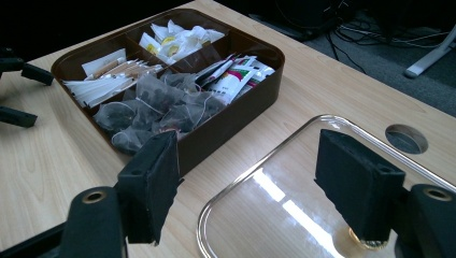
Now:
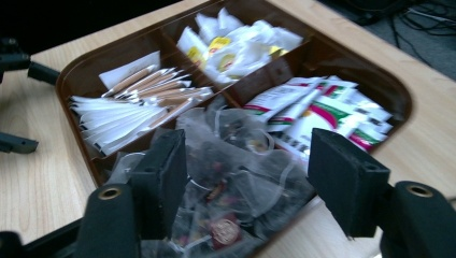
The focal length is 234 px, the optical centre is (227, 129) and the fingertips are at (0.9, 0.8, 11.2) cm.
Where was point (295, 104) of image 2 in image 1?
[217, 69]
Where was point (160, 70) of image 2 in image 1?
[127, 61]
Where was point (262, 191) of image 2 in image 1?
[193, 112]
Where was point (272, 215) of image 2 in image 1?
[199, 123]
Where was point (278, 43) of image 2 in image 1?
[209, 38]
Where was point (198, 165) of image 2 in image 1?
[152, 101]
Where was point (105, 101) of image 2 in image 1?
[87, 81]
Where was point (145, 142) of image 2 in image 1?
[119, 97]
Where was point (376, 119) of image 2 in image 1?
[263, 71]
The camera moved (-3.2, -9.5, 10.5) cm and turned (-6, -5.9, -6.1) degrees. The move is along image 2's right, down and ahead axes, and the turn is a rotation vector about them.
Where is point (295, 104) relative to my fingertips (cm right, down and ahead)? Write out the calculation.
Match in image 1: (217, 69)
Lens distortion: small
With the camera's turn undone = (217, 69) rotated by (6, 5.9, 6.1) degrees = (249, 42)
Shift in y = 42 - 104 = -62 px
Pixels from centre = 42 - 129 = -87 px
Depth = (focal length · move down - pixels from centre · move ahead) / shift = (234 · (-9.5) - (-87) · 10.5) / (-62) = (-2223 - (-913.5)) / (-62) = -1309.5 / (-62) = 21.1 cm
Right of the camera = (x - centre x) · depth / focal length = (295 - 227) · 21.1 / 234 = 6.1 cm
Down from the camera = (y - centre y) · depth / focal length = (104 - 129) · 21.1 / 234 = -2.3 cm
From the fingertips = (right, down, depth) - fingertips = (6.1, -2.3, 21.1) - (0.9, 0.8, 11.2) = (5.2, -3.1, 9.9) cm
Between the fingers? no
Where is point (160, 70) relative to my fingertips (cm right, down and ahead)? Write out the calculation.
Match in image 1: (127, 61)
Lens distortion: small
With the camera's turn undone = (127, 61) rotated by (6, 5.9, 6.1) degrees = (160, 27)
Shift in y = 27 - 70 = -43 px
Pixels from centre = 27 - 129 = -102 px
Depth = (focal length · move down - pixels from centre · move ahead) / shift = (234 · (-9.5) - (-102) · 10.5) / (-43) = (-2223 - (-1071)) / (-43) = -1152 / (-43) = 26.8 cm
Right of the camera = (x - centre x) · depth / focal length = (160 - 227) · 26.8 / 234 = -7.7 cm
Down from the camera = (y - centre y) · depth / focal length = (70 - 129) · 26.8 / 234 = -6.8 cm
From the fingertips = (right, down, depth) - fingertips = (-7.7, -6.8, 26.8) - (0.9, 0.8, 11.2) = (-8.6, -7.6, 15.6) cm
Between the fingers? no
